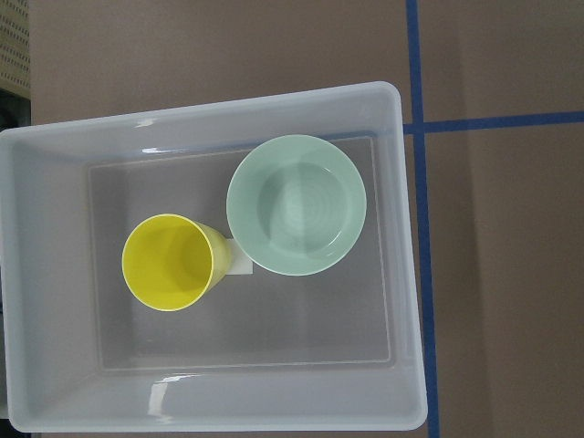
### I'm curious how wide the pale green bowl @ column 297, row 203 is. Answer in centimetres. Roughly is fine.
Approx. 12 cm

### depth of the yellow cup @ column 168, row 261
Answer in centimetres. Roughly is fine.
Approx. 39 cm

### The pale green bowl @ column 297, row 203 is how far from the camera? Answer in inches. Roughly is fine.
Approx. 16 in

